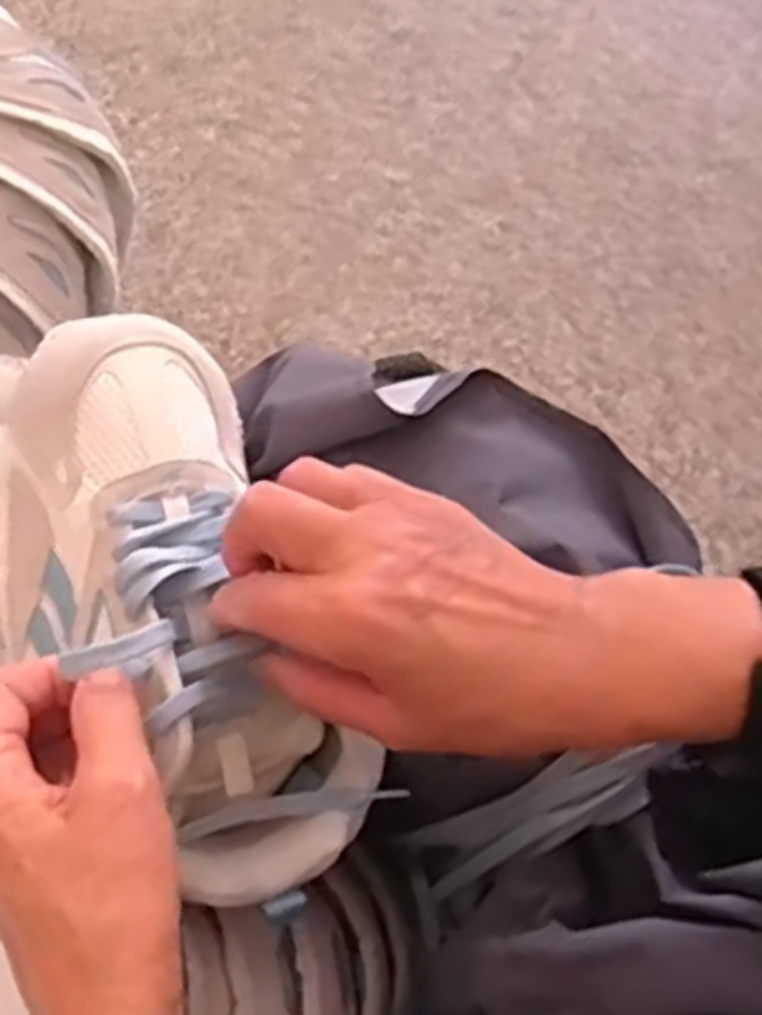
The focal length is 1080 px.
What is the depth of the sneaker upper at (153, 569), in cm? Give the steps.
Opposite edges: (52, 333), (284, 894)
Physical size ~ 23.2 cm
Apparent size = sqrt((284 - 52)**2 + (894 - 333)**2) = 607 px
Distance from the camera = focal length * physical size / apparent size = 1080 * 23.2 / 607 = 41.3 cm
